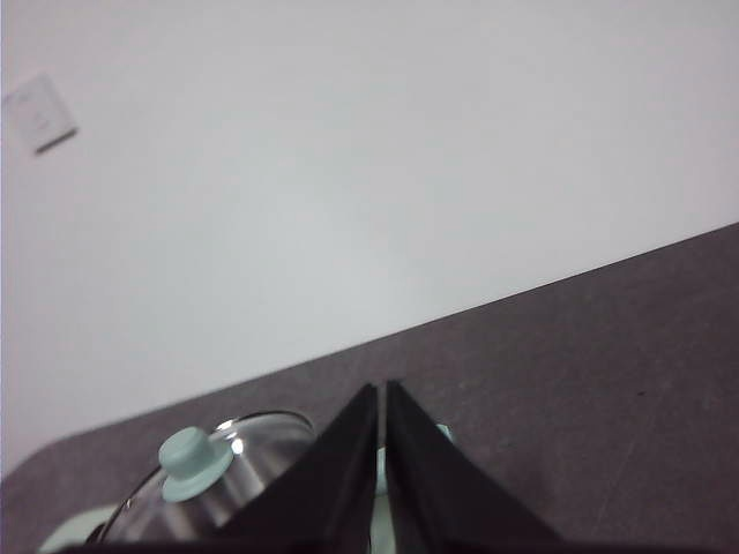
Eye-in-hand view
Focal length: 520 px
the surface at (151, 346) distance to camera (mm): 903
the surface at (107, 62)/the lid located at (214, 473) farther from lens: surface at (107, 62)
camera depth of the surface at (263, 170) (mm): 757
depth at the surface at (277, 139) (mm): 737
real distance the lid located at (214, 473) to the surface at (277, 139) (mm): 516
